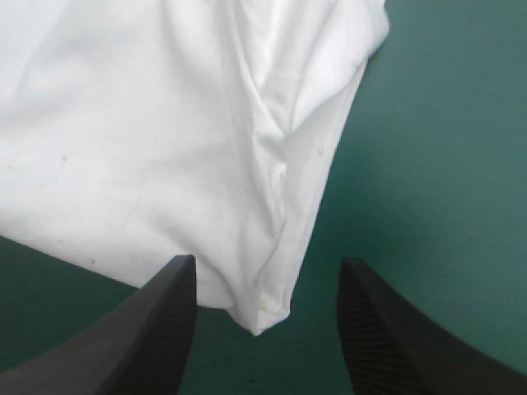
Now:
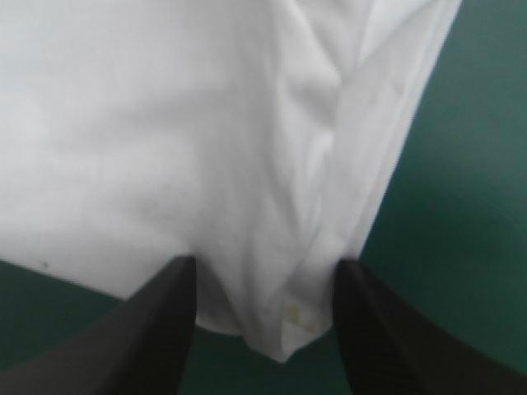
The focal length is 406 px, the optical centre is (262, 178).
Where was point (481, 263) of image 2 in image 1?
[378, 260]
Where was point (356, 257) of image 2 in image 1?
[302, 258]
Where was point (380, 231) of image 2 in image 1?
[315, 240]
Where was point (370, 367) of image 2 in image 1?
on the gripper
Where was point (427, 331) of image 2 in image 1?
on the gripper
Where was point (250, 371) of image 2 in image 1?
[228, 350]
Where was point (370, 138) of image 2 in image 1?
[306, 178]
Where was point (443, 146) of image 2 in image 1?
[350, 184]
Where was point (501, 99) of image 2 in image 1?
[380, 157]
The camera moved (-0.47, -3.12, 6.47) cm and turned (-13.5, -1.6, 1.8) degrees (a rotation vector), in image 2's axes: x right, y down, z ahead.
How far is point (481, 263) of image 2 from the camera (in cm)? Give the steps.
In image 1: (378, 260)
Lens distortion: small
With the camera's turn undone = (378, 260) rotated by (13.5, 1.6, -1.8) degrees = (389, 160)
Disparity in y = 160 - 263 = -103 px
Pixels from centre = 160 - 178 = -18 px
Depth = (focal length * move down - pixels from centre * move ahead) / disparity = (406 * (-3.12) - (-18) * 6.47) / (-103) = (-1266.72 - (-116.46)) / (-103) = -1150.26 / (-103) = 11.2 cm
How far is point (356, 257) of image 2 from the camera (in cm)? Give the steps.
In image 1: (302, 258)
Lens distortion: small
With the camera's turn undone = (302, 258) rotated by (13.5, 1.6, -1.8) degrees = (314, 160)
Disparity in y = 160 - 257 = -97 px
Pixels from centre = 160 - 178 = -18 px
Depth = (focal length * move down - pixels from centre * move ahead) / disparity = (406 * (-3.12) - (-18) * 6.47) / (-97) = (-1266.72 - (-116.46)) / (-97) = -1150.26 / (-97) = 11.9 cm
